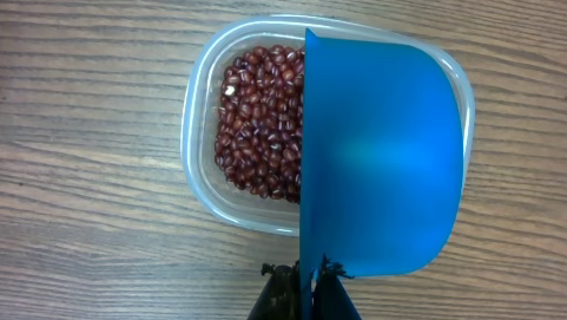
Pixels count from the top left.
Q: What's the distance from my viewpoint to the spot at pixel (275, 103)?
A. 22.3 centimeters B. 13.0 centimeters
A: A
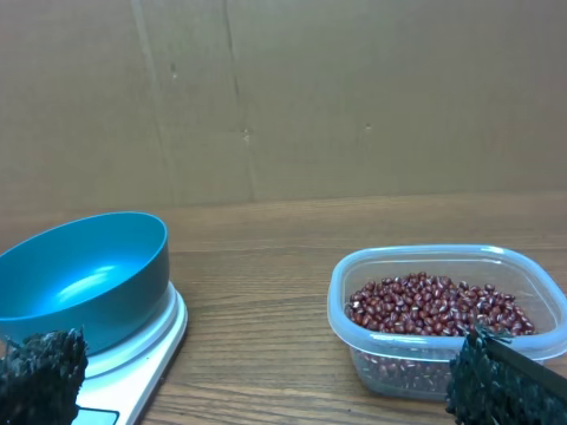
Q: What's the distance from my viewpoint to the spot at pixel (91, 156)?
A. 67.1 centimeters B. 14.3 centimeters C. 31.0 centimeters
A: A
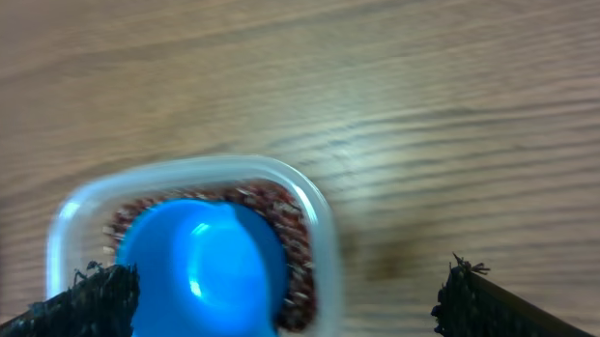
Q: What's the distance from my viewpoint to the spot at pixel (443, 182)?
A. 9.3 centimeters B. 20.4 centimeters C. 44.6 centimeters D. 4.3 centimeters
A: B
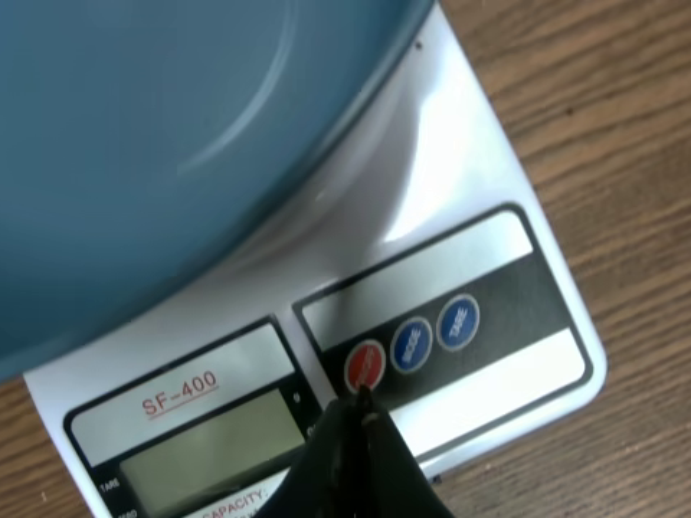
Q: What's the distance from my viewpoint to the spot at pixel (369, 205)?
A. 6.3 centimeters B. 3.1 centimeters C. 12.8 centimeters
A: C
